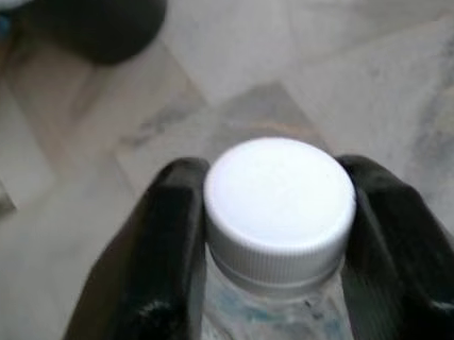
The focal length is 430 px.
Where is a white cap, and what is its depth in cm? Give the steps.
Pixel: (279, 196)
Opposite edges: (279, 138), (279, 294)
Apparent size = 294 − 138 = 156 px
Real size ≈ 3.1 cm
Distance from the camera = focal length × real size ÷ apparent size = 430 × 3.1 ÷ 156 = 8.5 cm
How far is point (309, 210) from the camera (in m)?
0.08
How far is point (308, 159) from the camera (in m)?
0.09
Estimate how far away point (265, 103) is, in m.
0.76
